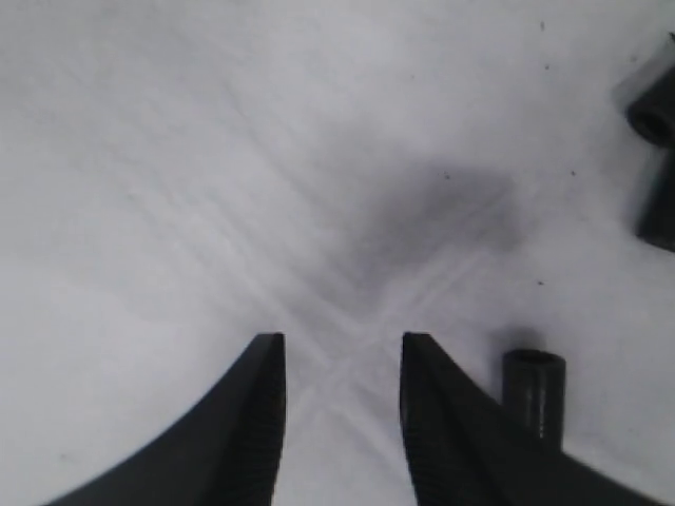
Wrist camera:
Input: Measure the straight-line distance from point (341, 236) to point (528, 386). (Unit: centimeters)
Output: I get 7.1 cm.
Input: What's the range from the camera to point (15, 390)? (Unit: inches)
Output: About 6.5 in.
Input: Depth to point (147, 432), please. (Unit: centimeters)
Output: Point (147, 432) sits about 16.7 cm away.
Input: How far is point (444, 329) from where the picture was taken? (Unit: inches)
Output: Somewhere near 6.5 in.
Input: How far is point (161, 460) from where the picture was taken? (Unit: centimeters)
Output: That's 6.9 cm.
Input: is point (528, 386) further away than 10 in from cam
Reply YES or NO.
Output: NO
